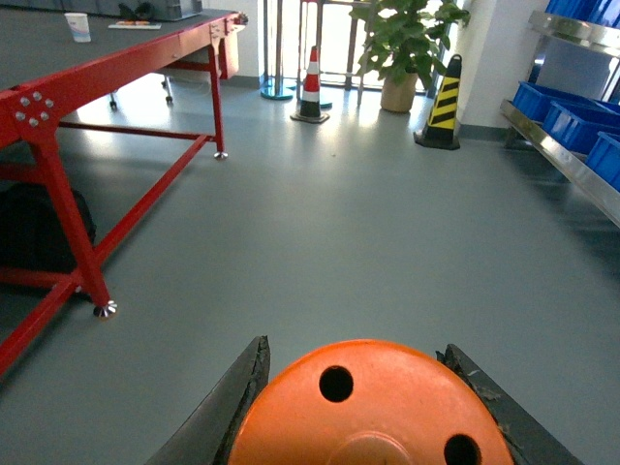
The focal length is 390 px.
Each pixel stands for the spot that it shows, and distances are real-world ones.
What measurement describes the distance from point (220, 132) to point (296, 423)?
2.643 m

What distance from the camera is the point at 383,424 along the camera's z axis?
62 millimetres

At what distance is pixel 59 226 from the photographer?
1.315 metres

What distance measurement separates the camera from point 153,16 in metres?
1.955

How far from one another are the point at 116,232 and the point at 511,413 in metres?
1.768

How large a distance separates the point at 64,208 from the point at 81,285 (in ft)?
1.151

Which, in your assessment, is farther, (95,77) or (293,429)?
(95,77)

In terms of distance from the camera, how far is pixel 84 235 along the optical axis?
1.241 metres

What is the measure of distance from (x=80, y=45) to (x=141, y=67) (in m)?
0.204

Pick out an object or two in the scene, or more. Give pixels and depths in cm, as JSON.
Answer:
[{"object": "orange cap", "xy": [368, 412], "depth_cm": 6.4}]

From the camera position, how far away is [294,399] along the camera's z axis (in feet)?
0.218

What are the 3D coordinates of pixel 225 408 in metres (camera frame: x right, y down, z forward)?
(-0.016, 0.030, 0.070)

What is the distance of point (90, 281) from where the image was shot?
133.0cm

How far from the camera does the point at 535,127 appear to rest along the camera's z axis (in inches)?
97.09

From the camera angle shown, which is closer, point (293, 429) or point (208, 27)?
point (293, 429)

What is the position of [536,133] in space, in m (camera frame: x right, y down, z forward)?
(1.403, -0.683, 2.440)

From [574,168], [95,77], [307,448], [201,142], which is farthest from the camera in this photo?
[201,142]

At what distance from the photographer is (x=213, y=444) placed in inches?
2.46
